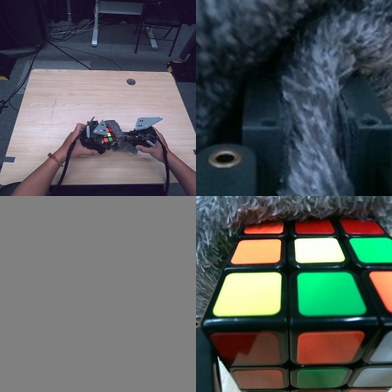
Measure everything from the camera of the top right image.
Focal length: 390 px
Less than 4 inches between the lens and the spot at (203, 168)? Write 1 for yes and 0 for no. -> 1
Please report the distance between the lens and the spot at (269, 7). (Unit: inches) Round it. -> roughly 3 inches
In this picture, how far from the camera is the spot at (341, 23)? (Unit: inches) Round it. -> roughly 3 inches
Is the spot at (239, 191) or is the spot at (353, 4) the farther one from the camera? -> the spot at (353, 4)
Can you tell how far the spot at (323, 4) is from the camera? (Unit: inches) Round it. -> roughly 3 inches
Is distance camera to the spot at (385, 123) smaller than 4 inches? Write 1 for yes and 0 for no. -> 1
What is the distance between the spot at (353, 4) and the spot at (385, 123), measured point to point? (Unit: inches) Round it. -> roughly 1 inch
